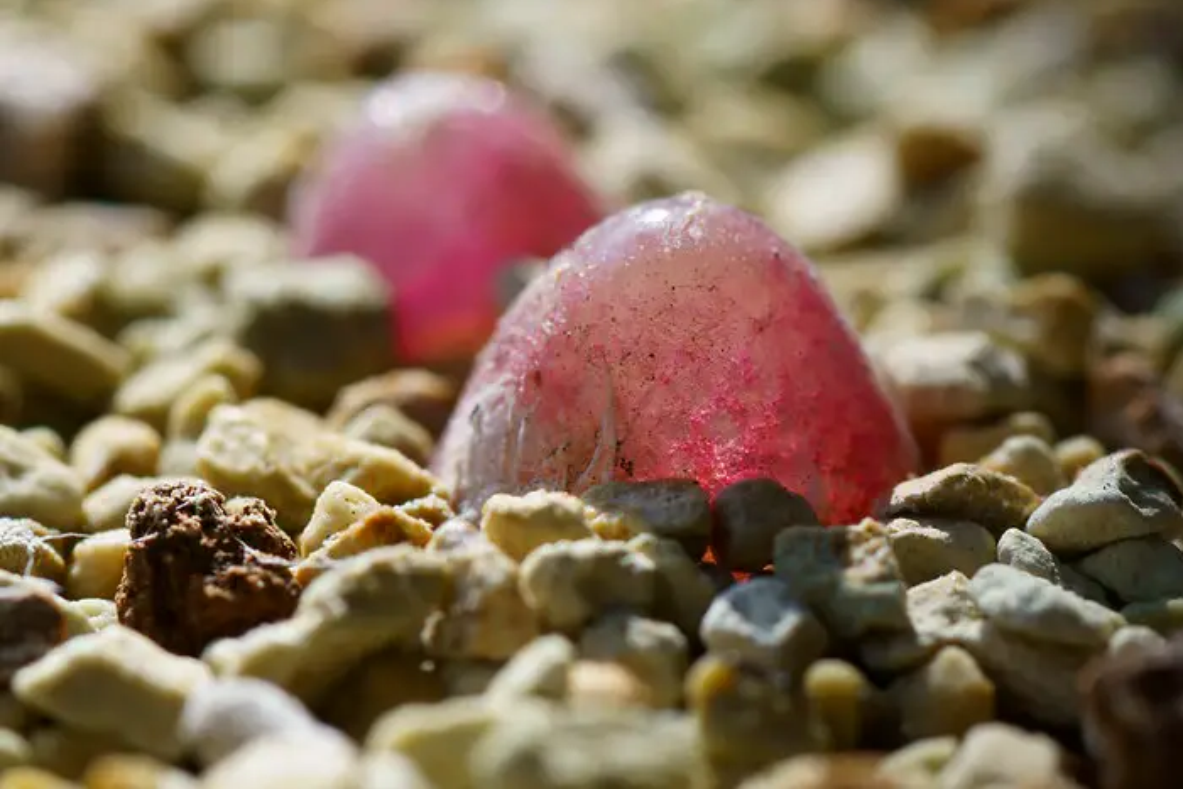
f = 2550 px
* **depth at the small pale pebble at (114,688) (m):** 0.060
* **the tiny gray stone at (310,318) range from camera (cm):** 8.3
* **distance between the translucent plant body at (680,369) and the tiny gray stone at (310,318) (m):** 0.018
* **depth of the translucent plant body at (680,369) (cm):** 7.0
